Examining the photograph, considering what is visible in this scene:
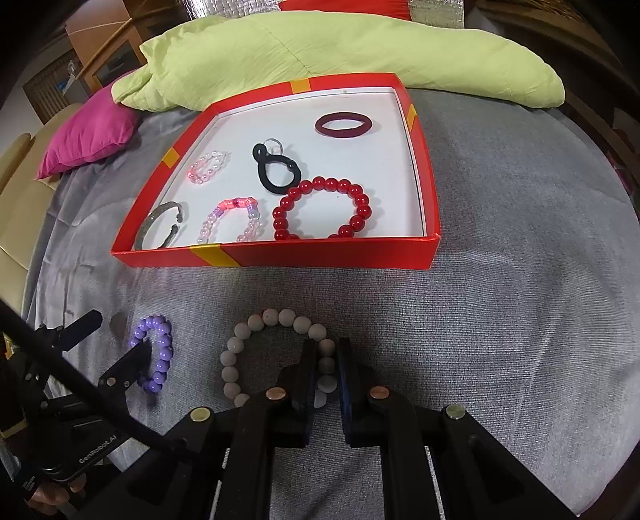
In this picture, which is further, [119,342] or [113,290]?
[113,290]

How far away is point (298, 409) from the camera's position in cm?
7.3

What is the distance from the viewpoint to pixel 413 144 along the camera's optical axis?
167 mm

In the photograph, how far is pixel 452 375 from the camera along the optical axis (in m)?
0.106

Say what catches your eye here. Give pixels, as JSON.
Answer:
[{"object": "white bracelet", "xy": [256, 348]}]

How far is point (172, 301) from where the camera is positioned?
159 millimetres

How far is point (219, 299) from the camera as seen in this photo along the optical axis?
15.1cm

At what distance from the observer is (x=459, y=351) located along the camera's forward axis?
0.363 feet

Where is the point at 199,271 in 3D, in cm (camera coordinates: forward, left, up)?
(16.5, 9.2, 0.8)

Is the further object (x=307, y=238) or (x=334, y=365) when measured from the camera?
(x=307, y=238)

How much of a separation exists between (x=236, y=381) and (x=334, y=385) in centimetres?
5.6

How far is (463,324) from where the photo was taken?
0.116 m

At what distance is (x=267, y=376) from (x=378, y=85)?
335 millimetres

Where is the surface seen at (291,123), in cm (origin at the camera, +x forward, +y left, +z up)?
(22.7, 3.6, 17.4)

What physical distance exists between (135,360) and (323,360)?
13.4 cm

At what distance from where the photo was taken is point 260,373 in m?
0.126

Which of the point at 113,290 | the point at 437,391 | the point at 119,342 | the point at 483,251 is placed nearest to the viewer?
the point at 437,391

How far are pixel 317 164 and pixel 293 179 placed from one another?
0.028m
